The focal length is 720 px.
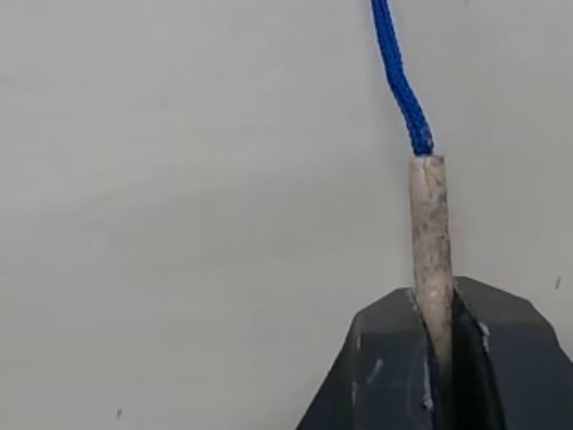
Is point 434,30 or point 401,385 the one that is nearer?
point 401,385

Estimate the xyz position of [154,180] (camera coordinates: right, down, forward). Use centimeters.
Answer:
(-2.0, -0.5, 11.5)

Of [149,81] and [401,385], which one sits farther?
[149,81]

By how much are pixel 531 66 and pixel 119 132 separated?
0.068 metres

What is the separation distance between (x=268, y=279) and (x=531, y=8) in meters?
0.064

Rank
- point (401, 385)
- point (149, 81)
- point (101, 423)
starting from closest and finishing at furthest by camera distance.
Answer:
point (401, 385)
point (101, 423)
point (149, 81)

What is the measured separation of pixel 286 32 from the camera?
122 mm

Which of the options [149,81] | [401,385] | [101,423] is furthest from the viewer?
[149,81]

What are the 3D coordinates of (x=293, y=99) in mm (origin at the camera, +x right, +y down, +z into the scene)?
(1, -18, 118)

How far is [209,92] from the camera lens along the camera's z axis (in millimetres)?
120

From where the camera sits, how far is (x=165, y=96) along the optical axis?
0.121m

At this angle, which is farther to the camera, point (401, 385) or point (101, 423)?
point (101, 423)

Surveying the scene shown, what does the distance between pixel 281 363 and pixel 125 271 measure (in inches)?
1.08

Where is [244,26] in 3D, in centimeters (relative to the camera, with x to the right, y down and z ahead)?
(-0.7, -3.2, 12.4)

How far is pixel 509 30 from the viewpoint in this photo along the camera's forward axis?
11.9cm

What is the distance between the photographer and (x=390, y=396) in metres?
0.068

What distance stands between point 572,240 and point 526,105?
24 mm

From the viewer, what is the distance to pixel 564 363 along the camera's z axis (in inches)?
2.77

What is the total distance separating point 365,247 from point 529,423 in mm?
47

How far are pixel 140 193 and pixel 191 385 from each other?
0.031 m

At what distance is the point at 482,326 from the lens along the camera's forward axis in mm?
76

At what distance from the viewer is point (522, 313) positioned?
8.0 cm

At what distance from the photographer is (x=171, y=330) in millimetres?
106
